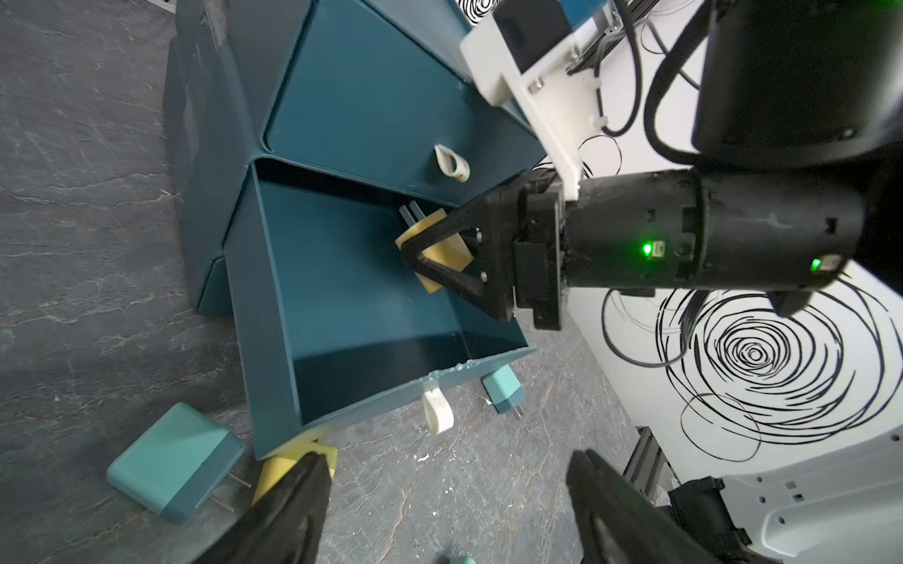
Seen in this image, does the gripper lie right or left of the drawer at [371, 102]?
right

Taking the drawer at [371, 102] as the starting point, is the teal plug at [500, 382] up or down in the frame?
down

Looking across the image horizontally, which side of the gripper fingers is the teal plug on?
right

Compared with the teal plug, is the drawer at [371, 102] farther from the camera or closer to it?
closer

